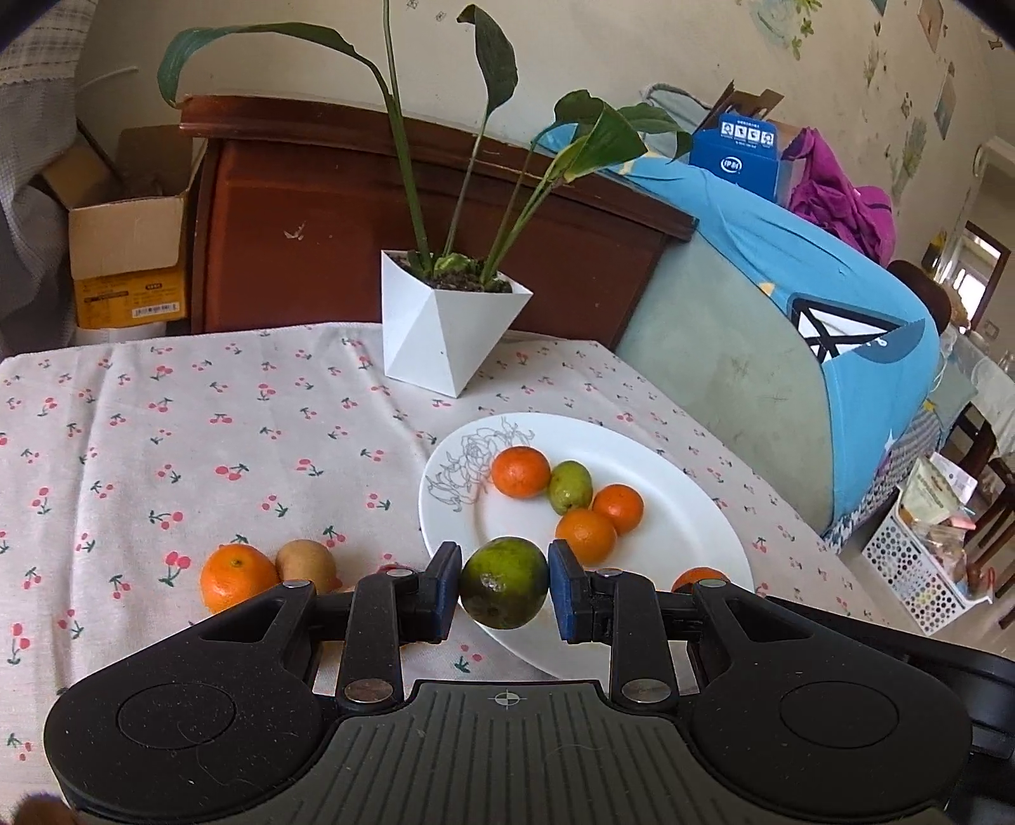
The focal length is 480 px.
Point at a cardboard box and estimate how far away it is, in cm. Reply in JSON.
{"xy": [128, 247], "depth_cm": 30.4}
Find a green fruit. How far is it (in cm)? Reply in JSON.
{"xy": [505, 580], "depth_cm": 13.3}
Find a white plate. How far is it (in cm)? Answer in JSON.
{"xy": [682, 534], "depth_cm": 28.5}
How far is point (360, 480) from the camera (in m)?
0.24
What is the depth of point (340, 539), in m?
0.21
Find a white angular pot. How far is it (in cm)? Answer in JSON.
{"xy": [438, 333], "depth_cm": 29.9}
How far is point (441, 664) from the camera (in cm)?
17.6
